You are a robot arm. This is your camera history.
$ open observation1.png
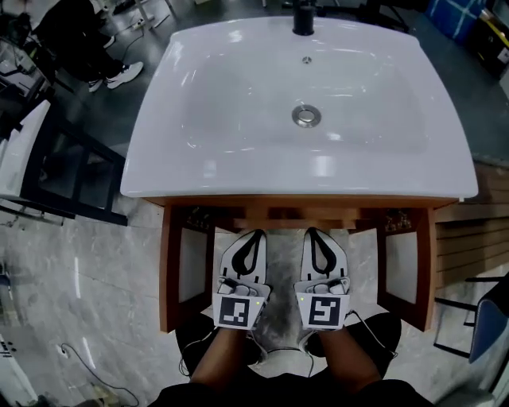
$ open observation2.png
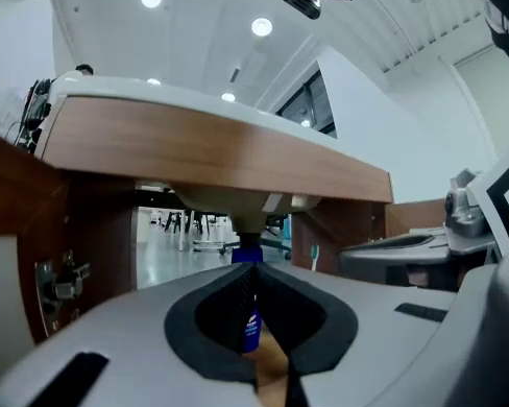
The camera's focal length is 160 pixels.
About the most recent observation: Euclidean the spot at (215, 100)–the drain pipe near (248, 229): 24.4 cm
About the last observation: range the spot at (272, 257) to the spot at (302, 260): 92.1 cm
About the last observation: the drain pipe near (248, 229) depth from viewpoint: 32.4 cm
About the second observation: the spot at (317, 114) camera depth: 365.6 cm
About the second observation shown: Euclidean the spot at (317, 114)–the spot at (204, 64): 384.4 cm
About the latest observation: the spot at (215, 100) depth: 14.5 cm
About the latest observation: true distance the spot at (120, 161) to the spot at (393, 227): 46.7 cm
